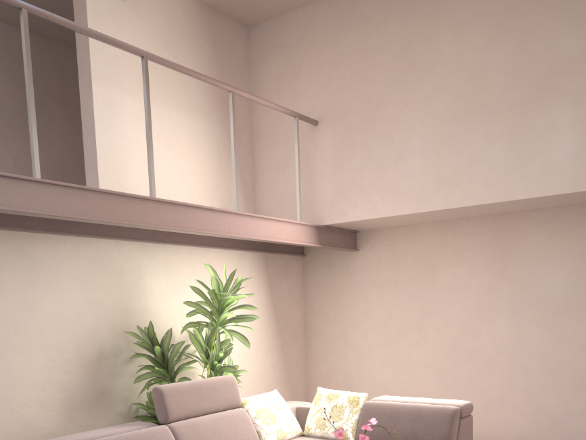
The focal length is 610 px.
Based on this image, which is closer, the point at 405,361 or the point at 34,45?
the point at 405,361

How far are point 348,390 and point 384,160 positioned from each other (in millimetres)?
2450

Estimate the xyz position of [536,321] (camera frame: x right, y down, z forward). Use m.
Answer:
(2.19, 0.88, 5.44)

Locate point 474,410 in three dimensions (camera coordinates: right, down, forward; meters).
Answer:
(1.76, 1.79, 5.66)

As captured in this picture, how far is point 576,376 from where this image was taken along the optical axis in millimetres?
5171

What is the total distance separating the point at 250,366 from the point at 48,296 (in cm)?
230

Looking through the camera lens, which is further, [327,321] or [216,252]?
[327,321]

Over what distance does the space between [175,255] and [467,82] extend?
2.81 m

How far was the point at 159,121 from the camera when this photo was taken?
18.8ft

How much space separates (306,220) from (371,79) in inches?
53.7

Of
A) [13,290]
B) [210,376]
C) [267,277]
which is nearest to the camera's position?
[13,290]

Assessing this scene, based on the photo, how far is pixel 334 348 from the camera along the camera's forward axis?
6.68 m

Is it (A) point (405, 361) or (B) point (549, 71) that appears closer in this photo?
(B) point (549, 71)

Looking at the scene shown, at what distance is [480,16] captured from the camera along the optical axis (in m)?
5.41

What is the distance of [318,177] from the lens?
6.20 meters

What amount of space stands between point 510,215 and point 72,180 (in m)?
4.50

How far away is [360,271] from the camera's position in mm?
6588

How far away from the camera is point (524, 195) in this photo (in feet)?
16.4

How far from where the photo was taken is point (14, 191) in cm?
365

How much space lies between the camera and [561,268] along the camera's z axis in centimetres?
539

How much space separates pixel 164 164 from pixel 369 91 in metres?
1.94

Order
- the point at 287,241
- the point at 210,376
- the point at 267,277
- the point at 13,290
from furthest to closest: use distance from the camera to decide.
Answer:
the point at 267,277 > the point at 287,241 > the point at 210,376 > the point at 13,290

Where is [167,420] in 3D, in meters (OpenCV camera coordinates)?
(-0.85, 1.32, 3.96)
